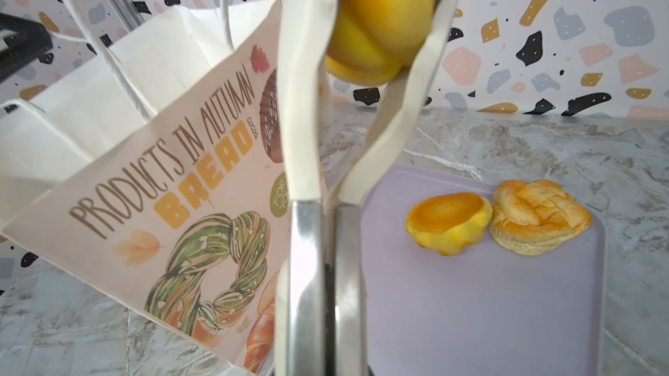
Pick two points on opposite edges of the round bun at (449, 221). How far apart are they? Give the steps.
Real span ≈ 6.6 cm
Edges: (445, 195), (455, 255)
Span in pixels = √((455 - 445)² + (255 - 195)²) = 61 px
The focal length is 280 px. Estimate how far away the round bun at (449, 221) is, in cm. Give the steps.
Distance from the camera = focal length · real span / span in pixels = 280 · 6.6 / 61 = 30.3 cm
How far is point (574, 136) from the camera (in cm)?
40.6
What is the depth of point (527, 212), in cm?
30.2
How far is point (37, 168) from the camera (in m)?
0.20
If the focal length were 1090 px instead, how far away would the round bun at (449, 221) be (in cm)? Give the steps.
Distance from the camera = focal length · real span / span in pixels = 1090 · 6.6 / 61 = 117.9 cm
